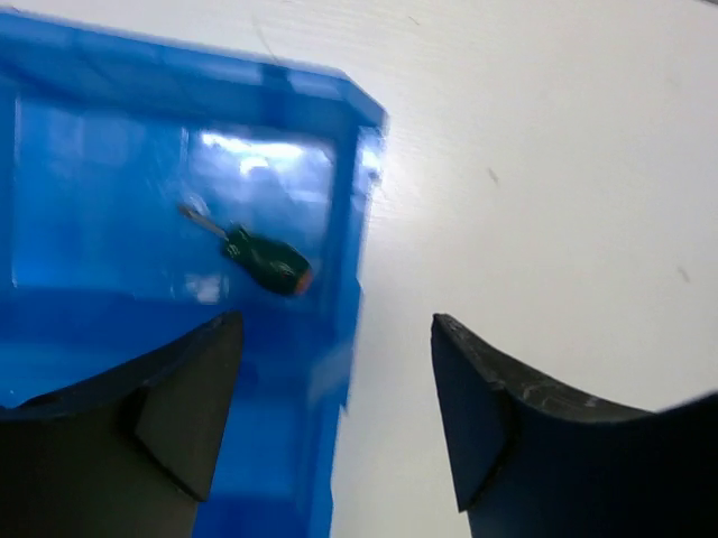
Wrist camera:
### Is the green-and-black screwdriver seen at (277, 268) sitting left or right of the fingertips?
I'd say left.

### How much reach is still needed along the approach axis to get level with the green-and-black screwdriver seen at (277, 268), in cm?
Looks like 10.6 cm.

